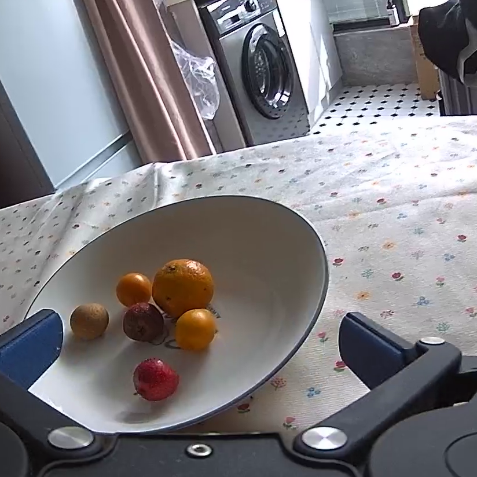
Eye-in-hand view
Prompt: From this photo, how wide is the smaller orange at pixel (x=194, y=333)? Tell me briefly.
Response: Close to 2.5 cm.

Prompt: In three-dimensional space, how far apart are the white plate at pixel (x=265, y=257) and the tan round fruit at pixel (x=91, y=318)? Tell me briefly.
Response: ~12.6 cm

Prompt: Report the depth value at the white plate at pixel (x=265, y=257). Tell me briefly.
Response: Close to 28.8 cm.

